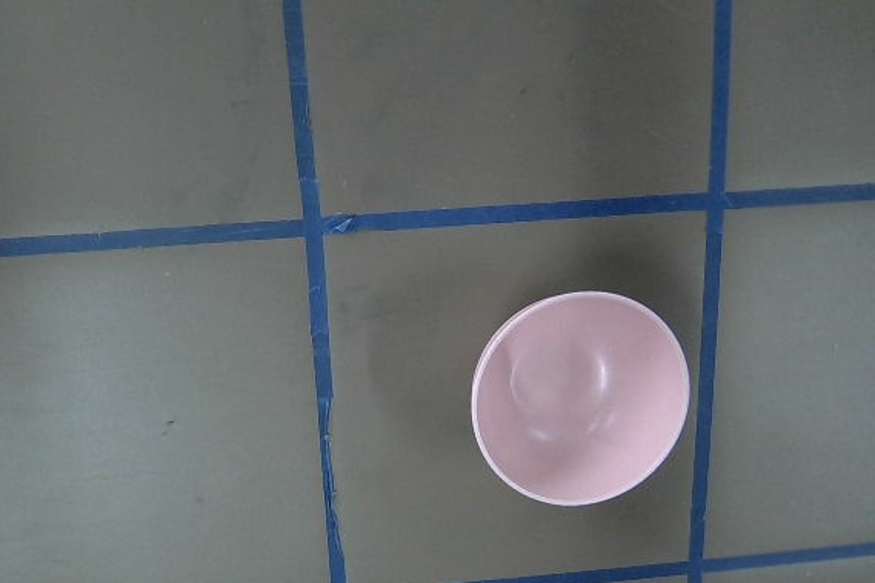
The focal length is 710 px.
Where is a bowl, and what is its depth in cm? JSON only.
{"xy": [583, 380], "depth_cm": 43.1}
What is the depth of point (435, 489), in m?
0.45
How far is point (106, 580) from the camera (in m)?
0.45
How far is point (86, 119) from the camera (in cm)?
38.0
